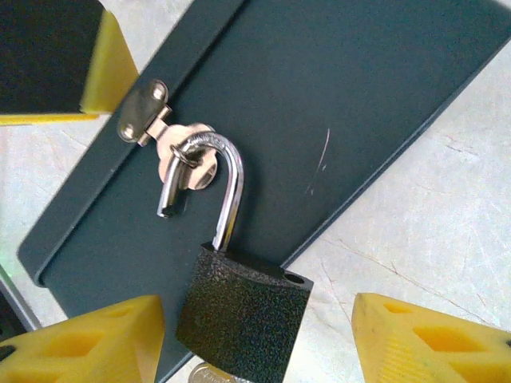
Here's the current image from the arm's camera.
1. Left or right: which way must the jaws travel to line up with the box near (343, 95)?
right
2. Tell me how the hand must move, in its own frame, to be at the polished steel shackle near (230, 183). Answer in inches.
0.3 left; 1.5 up; 0.4 forward
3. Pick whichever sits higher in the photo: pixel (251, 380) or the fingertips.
the fingertips
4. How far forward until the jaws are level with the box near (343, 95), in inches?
0.7
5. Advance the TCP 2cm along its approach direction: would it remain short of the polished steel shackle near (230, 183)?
no
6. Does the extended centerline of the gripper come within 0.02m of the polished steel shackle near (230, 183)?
no
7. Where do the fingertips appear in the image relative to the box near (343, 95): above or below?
below
